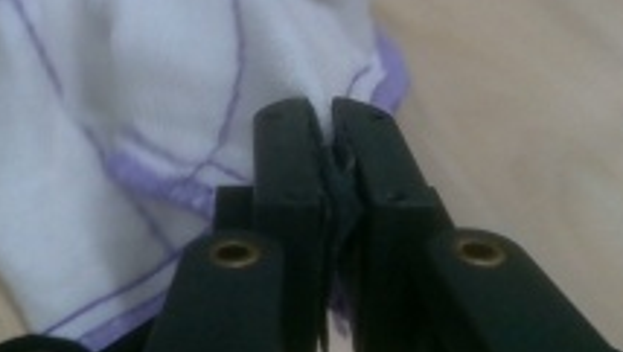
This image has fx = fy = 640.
| estimated depth of the cloth near (138, 33) | 133 millimeters. |
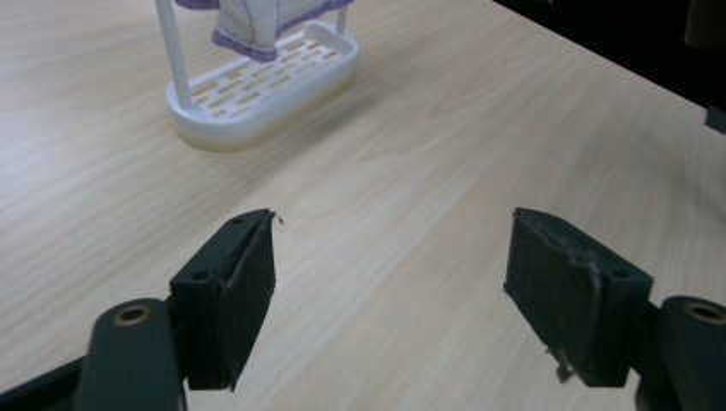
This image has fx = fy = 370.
| estimated depth of the rack near (266, 84) | 282 millimeters. |
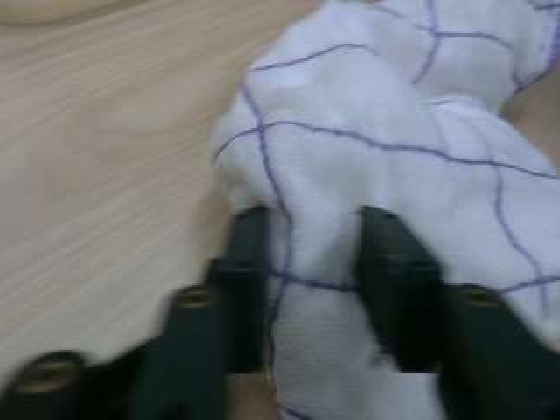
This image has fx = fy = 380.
| estimated depth of the cloth near (403, 132) | 117 millimeters. |
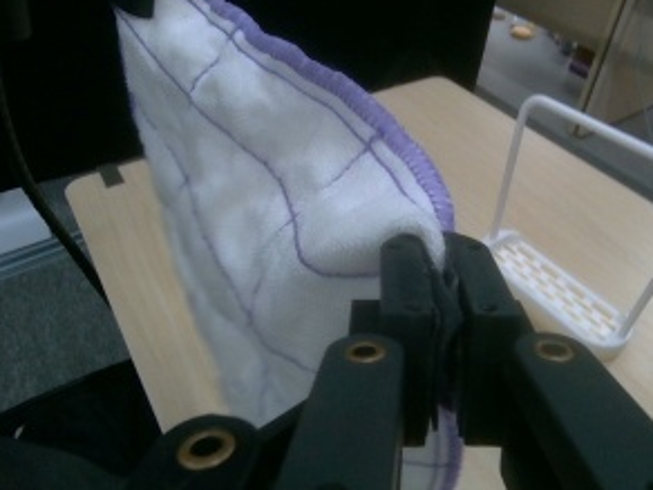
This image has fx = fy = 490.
| estimated depth of the cloth near (271, 206) | 174 millimeters. |
